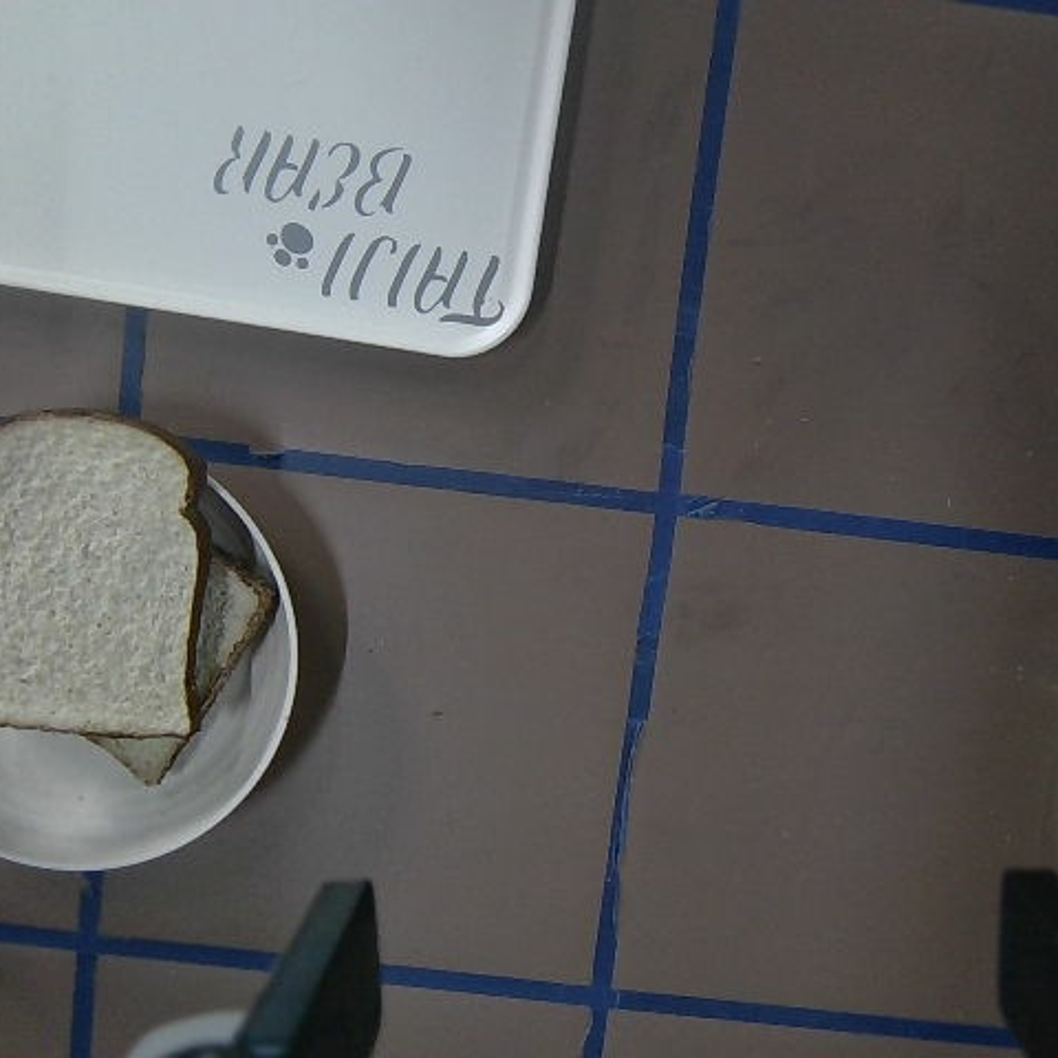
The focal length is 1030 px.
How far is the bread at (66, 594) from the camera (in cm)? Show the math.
True span ≈ 13.5 cm
Edge pixels: (55, 730), (81, 412)
Apparent span = √((81 - 55)² + (730 - 412)²) = 319 px
Depth = focal length × true span / apparent span = 1030 × 13.5 / 319 = 43.6 cm
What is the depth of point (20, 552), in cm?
42.5
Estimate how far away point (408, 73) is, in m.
0.445
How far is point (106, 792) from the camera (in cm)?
47.5
